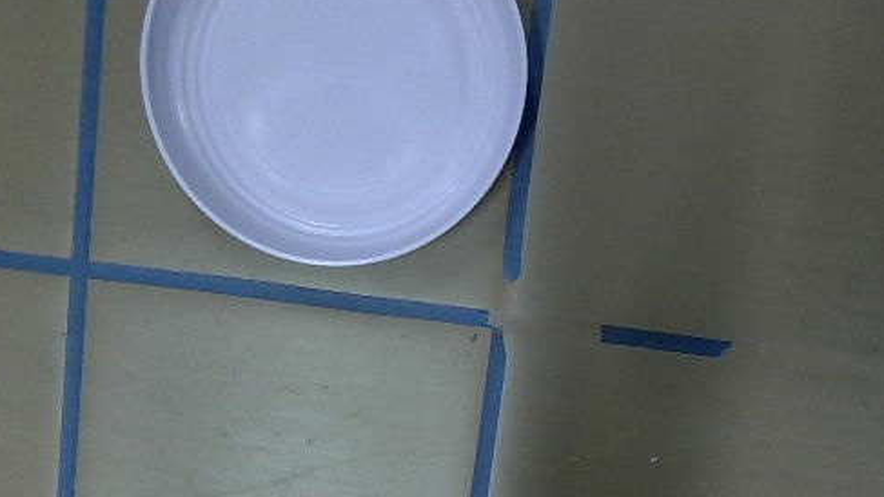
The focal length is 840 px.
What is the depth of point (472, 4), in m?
0.439
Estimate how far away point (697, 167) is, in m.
0.462
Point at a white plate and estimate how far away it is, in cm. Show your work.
Location: (334, 91)
Edge pixels: (142, 98), (525, 98)
Size in pixels = 525 − 142 = 383 px
Real size ≈ 19.8 cm
Distance = focal length × real size ÷ size in pixels = 840 × 19.8 ÷ 383 = 43.4 cm
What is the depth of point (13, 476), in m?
0.489
